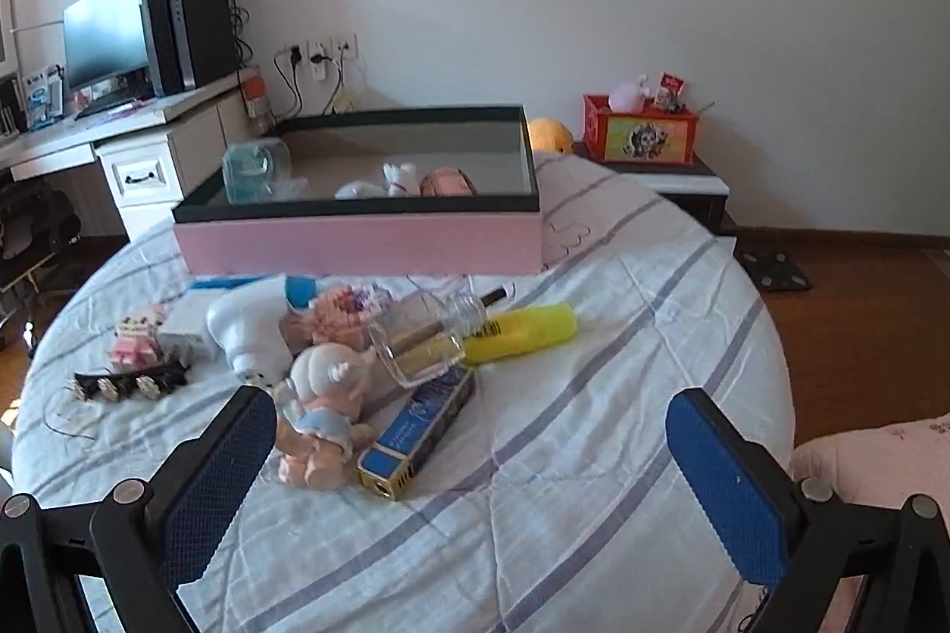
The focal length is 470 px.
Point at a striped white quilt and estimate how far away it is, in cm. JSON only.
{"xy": [553, 537], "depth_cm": 15.8}
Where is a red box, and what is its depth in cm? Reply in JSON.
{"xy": [640, 132], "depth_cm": 127.7}
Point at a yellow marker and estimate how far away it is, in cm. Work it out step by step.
Location: (526, 329)
Endpoints: (512, 310), (523, 356)
Apparent size = √((523 − 512)² + (356 − 310)²) = 47 px
Actual size ≈ 2.6 cm
Distance from the camera = focal length × actual size / apparent size = 470 × 2.6 / 47 = 26.0 cm
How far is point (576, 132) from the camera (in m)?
1.500
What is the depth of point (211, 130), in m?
1.184
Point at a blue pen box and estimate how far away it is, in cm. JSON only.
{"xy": [420, 435], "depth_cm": 19.5}
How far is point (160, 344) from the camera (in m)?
0.246
